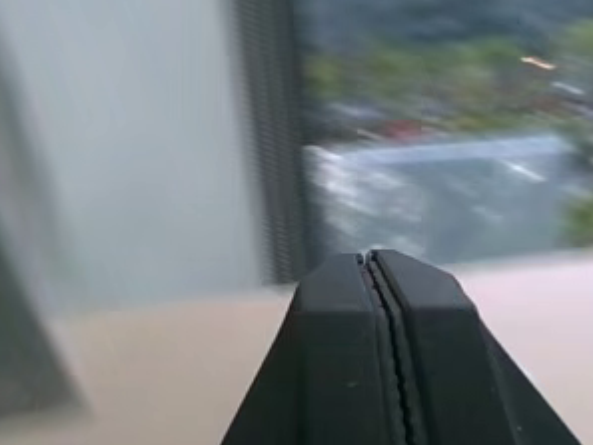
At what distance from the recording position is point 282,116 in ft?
2.59

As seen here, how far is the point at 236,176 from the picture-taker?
786 millimetres

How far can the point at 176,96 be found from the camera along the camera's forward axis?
740 millimetres

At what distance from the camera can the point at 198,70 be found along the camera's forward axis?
0.74 meters

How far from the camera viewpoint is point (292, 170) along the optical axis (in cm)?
81.8

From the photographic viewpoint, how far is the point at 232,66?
75.8 centimetres

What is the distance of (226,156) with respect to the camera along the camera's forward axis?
777 millimetres

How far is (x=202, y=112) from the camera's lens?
2.477 ft

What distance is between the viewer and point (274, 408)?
0.07 m
